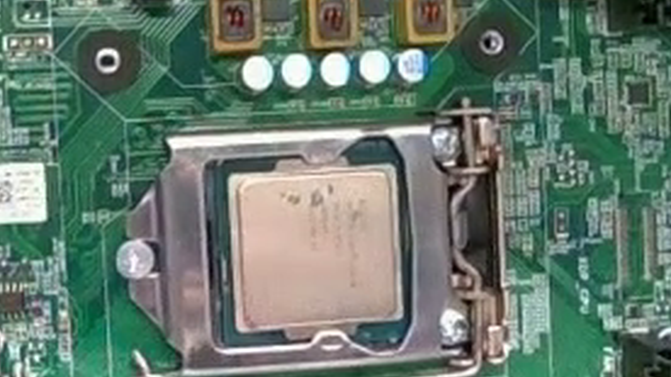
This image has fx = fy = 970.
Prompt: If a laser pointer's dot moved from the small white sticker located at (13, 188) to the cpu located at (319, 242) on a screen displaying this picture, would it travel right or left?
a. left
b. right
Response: b. right

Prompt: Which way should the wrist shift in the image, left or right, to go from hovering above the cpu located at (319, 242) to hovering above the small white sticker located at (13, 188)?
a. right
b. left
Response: b. left

